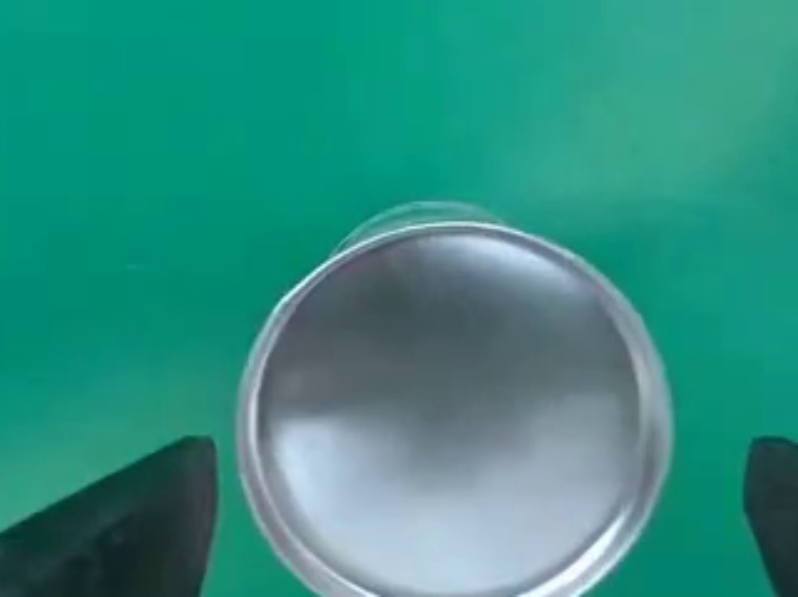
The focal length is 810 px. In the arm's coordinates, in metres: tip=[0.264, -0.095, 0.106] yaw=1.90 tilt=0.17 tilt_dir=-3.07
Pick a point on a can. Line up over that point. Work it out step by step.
Can: pixel (456, 424)
Spot straight below the gripper: (486, 471)
Gap right in the image ≈ -0.005 m
Gap up in the image ≈ 0.008 m
Image right, in the arm's axes = (cos(yaw), sin(yaw)) = (cos(1.90), sin(1.90)) = (-0.323, 0.946)
Image up, in the arm's axes = (-sin(yaw), cos(yaw)) = (-0.946, -0.323)
Move = gap right * image right + gap up * image up = -0.005 * (-0.323, 0.946) + 0.008 * (-0.946, -0.323) = (-0.006, -0.007) m
New position = tip + move = (0.264, -0.095) + (-0.006, -0.007) = (0.258, -0.102) m
Distance to move = sqrt((-0.006)^2 + (-0.007)^2) = 0.009 m
Already lined up (within 0.02 m)? 0.009 < 0.02, so yes
